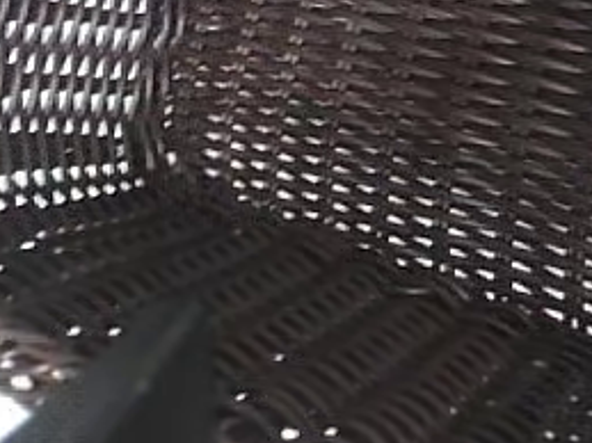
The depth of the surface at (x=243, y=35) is 16.1 in.
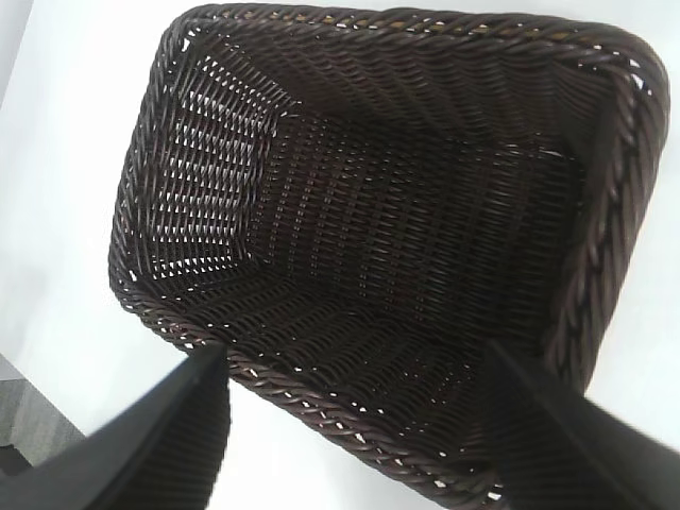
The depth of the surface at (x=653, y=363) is 10.8 in.
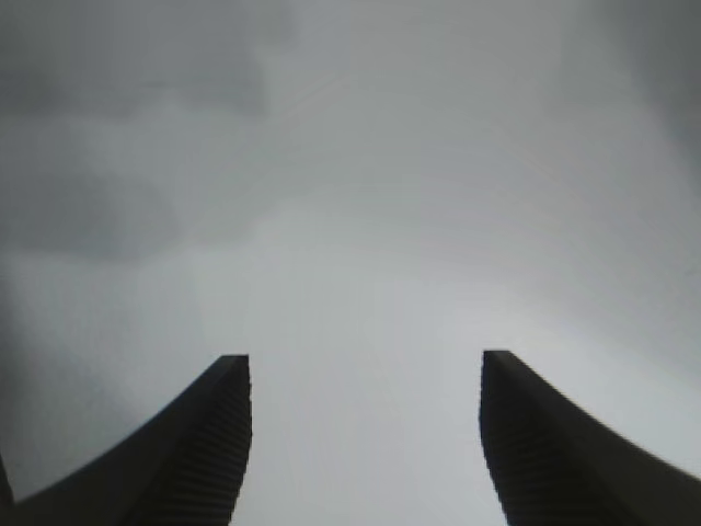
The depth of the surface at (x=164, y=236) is 11.5 in.
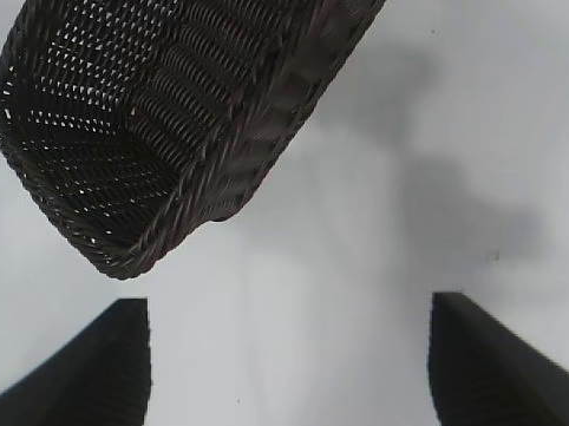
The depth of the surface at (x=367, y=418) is 13.2 in.
